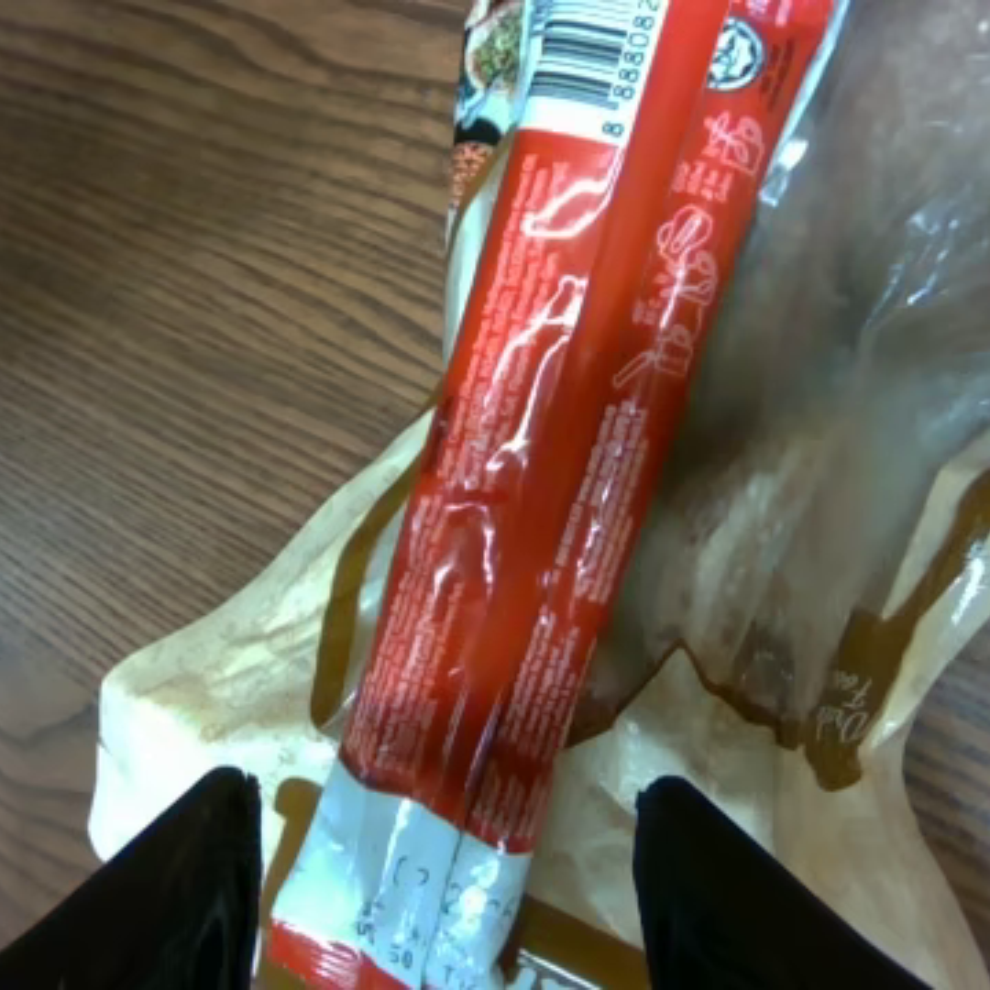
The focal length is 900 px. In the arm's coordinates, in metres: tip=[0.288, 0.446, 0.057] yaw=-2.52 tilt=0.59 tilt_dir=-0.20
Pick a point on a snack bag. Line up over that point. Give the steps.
Snack bag: pixel (449, 642)
Spot straight below the gripper: (511, 773)
Offset right in the image: about -0.008 m
Offset up in the image: about 0.017 m
Image right, in the arm's axes = (cos(yaw), sin(yaw)) = (cos(-2.52), sin(-2.52)) = (-0.813, -0.582)
Image up, in the arm's axes = (-sin(yaw), cos(yaw)) = (0.582, -0.813)
Move = offset right * image right + offset up * image up = -0.008 * (-0.813, -0.582) + 0.017 * (0.582, -0.813) = (0.016, -0.009) m
New position = tip + move = (0.288, 0.446) + (0.016, -0.009) = (0.304, 0.437) m
Length of the move = sqrt(0.016^2 + (-0.009)^2) = 0.018 m
Lined up before the move (within 0.02 m)? 0.018 < 0.02, so yes
